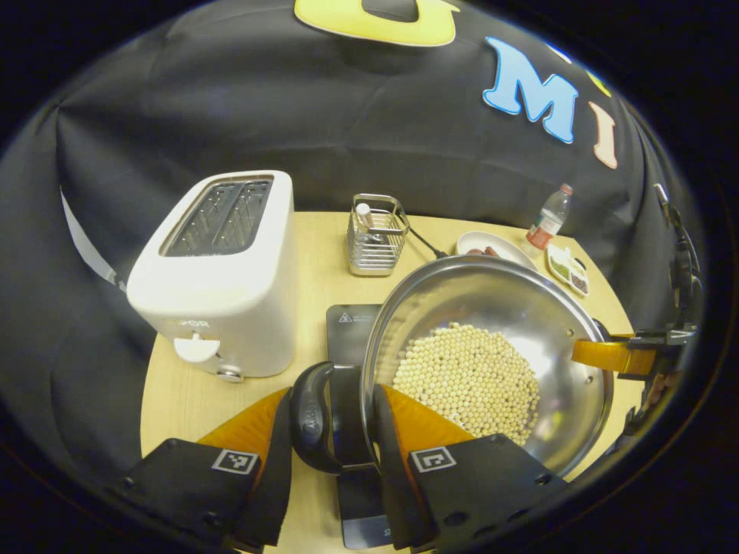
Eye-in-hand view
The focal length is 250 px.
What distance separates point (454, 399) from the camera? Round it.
7 inches

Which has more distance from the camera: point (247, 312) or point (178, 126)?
Point (178, 126)

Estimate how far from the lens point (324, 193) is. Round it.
18 inches

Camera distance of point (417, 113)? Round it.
13 inches

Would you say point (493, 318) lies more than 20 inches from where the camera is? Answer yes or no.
No

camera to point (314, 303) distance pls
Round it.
14 inches

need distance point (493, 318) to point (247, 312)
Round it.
10 inches

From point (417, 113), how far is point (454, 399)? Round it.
19 inches

